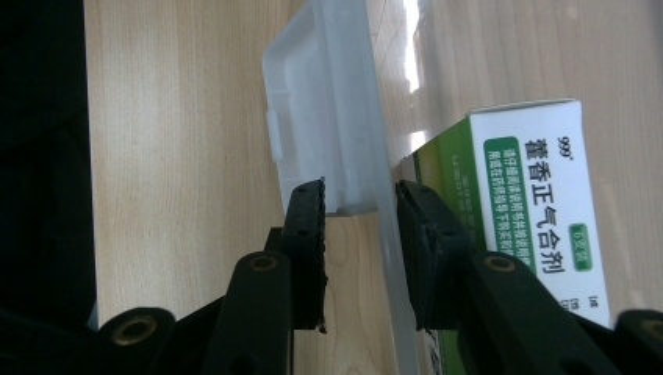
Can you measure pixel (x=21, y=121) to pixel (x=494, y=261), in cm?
32.4 cm.

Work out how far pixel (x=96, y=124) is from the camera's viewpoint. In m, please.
0.187 m.

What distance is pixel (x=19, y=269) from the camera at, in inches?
9.5 in.

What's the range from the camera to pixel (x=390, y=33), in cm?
18.5 cm.

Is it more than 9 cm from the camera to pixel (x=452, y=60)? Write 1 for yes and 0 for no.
1

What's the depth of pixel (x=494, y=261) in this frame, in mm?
72 mm.

